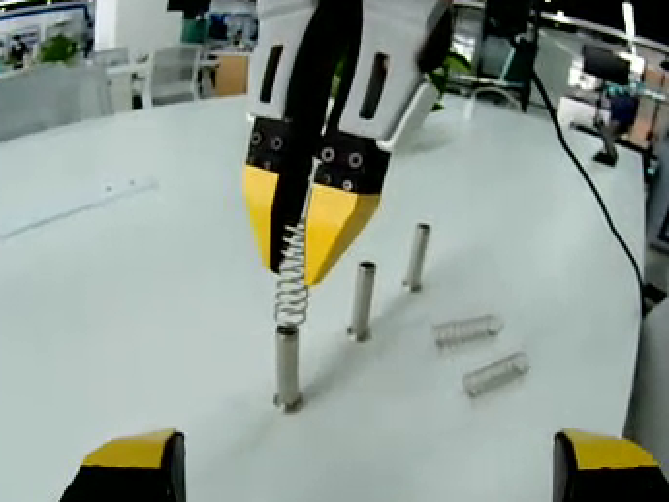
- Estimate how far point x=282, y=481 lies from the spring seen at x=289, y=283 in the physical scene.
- 101 millimeters
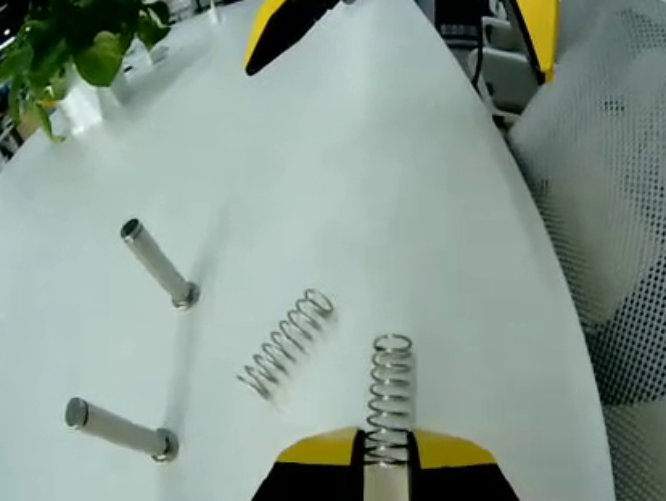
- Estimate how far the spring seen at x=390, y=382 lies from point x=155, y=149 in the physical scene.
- 323 millimeters
